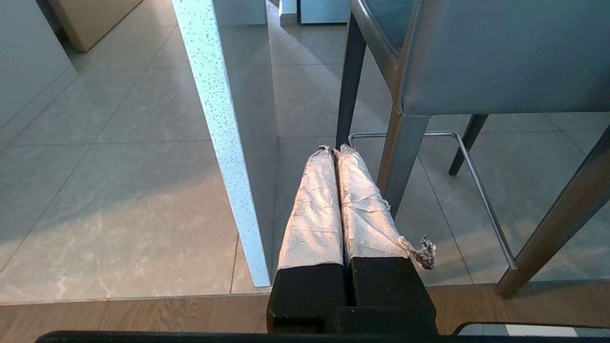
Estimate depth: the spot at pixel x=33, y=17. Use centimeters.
It's roughly 129.0 centimeters from the lens.
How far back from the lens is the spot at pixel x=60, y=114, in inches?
Somewhere near 50.5 inches.
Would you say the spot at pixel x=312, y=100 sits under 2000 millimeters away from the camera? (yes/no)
yes
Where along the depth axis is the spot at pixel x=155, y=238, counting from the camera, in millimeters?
The depth is 854 millimeters.
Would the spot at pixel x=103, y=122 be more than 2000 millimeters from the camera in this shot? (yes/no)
no
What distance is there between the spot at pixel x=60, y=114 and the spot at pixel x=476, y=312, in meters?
Approximately 1.642 meters.
